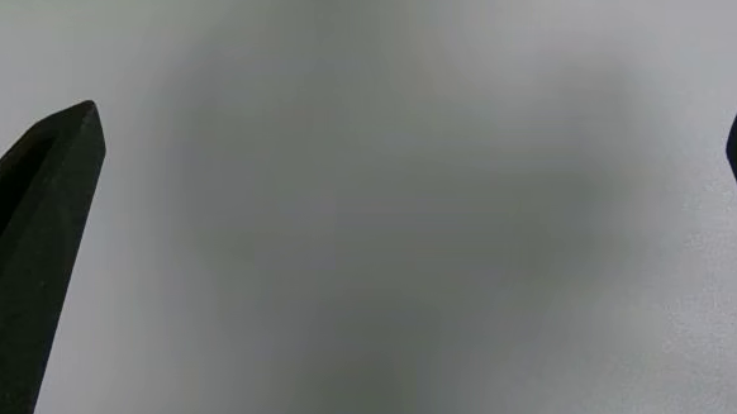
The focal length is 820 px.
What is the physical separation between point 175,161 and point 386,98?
2.48 inches

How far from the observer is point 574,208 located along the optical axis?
210 millimetres

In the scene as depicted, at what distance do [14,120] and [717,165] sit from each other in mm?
196

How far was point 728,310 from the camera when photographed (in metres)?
0.202

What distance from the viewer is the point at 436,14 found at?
217 mm

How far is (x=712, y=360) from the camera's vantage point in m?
0.203

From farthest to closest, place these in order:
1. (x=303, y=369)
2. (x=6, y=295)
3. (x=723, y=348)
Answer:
(x=303, y=369) → (x=723, y=348) → (x=6, y=295)

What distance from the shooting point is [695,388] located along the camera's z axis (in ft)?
0.668

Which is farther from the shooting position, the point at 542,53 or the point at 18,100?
the point at 18,100

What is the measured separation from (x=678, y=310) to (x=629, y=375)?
0.020 metres

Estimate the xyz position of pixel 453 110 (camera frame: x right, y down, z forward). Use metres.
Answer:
(0.022, -0.025, 0.216)

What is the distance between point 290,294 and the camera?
22.4 cm

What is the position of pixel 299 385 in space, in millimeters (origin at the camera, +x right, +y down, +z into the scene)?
(-19, 48, 224)

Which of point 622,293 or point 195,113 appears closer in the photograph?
point 622,293

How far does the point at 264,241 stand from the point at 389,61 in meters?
0.060

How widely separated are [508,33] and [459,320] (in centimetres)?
7.6

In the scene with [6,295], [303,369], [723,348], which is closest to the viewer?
[6,295]

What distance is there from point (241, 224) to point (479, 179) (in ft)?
0.217

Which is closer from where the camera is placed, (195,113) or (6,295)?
(6,295)

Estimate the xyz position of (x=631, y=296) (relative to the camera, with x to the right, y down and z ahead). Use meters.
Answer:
(0.065, 0.022, 0.207)

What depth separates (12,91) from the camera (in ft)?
0.794

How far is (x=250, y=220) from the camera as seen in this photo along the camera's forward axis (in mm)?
227

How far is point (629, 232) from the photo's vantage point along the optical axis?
0.207m
